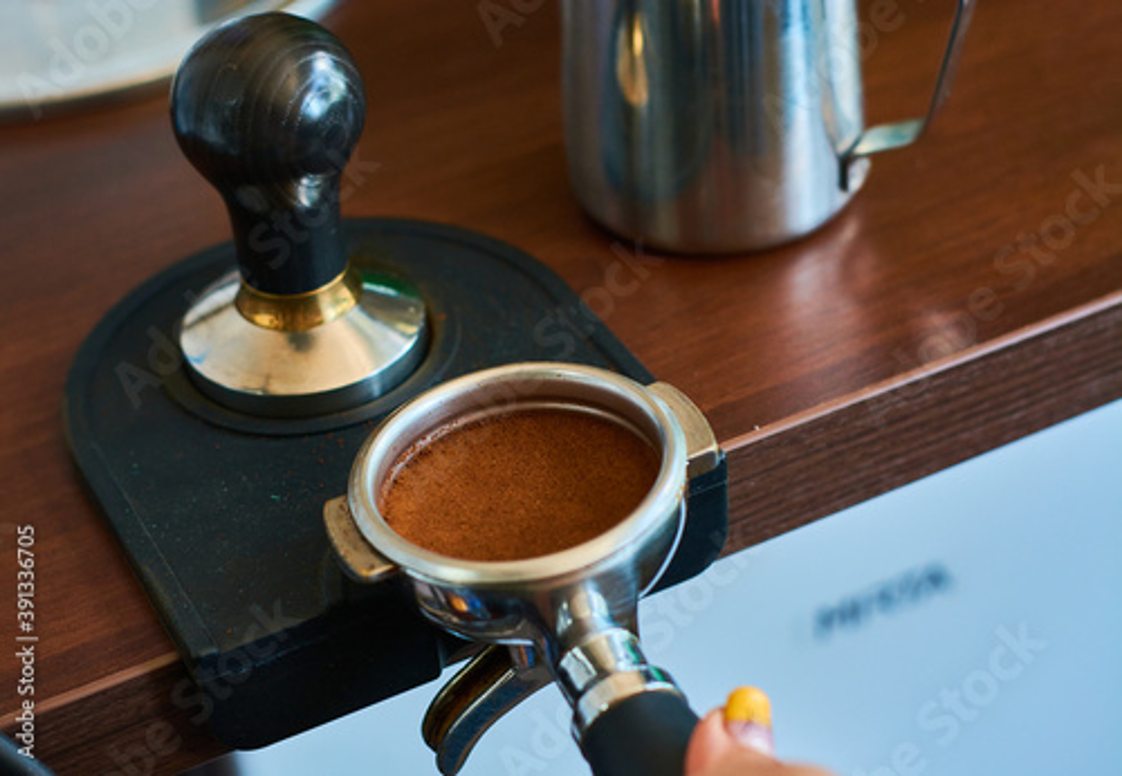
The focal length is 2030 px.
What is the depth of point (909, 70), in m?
0.61
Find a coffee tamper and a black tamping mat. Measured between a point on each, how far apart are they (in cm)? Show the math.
Coffee tamper: at (288, 225), depth ≈ 46.6 cm
Black tamping mat: at (281, 476), depth ≈ 45.8 cm
Gap across the image ≈ 5.7 cm
Depth gap = 46.6 - 45.8 = 0.8 cm
Distance = √(gap across the image² + depth gap²) = √(5.7² + 0.8²) = 5.8 cm
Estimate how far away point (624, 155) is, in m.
0.52
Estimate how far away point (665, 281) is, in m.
0.52
